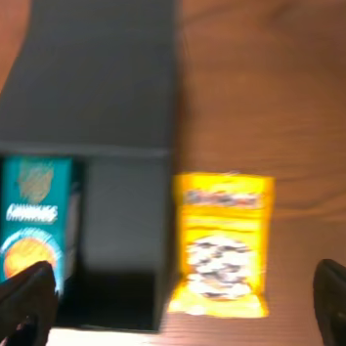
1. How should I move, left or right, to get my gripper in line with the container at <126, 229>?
left
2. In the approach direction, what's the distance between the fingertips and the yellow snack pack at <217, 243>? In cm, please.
23 cm
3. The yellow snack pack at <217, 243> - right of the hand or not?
yes
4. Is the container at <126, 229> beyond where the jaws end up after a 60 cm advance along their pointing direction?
no
